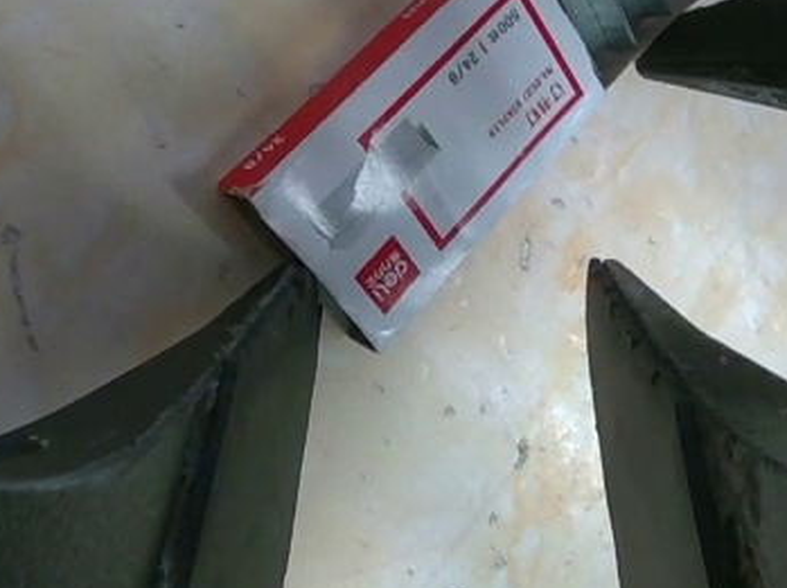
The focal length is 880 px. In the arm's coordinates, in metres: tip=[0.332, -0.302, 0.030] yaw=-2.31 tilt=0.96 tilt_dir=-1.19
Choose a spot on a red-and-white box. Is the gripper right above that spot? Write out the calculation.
Red-and-white box: pixel (402, 163)
Where the gripper would land: (437, 279)
Gap right in the picture: about -0.007 m
Gap up in the picture: about 0.021 m
Picture right, in the arm's axes = (cos(yaw), sin(yaw)) = (cos(-2.31), sin(-2.31)) = (-0.674, -0.739)
Picture up, in the arm's axes = (-sin(yaw), cos(yaw)) = (0.739, -0.674)
Move = gap right * picture right + gap up * picture up = -0.007 * (-0.674, -0.739) + 0.021 * (0.739, -0.674) = (0.020, -0.009) m
New position = tip + move = (0.332, -0.302) + (0.020, -0.009) = (0.352, -0.311) m
Length of the move = sqrt(0.020^2 + (-0.009)^2) = 0.022 m
Lined up (within 0.02 m)? 0.022 >= 0.02, so no
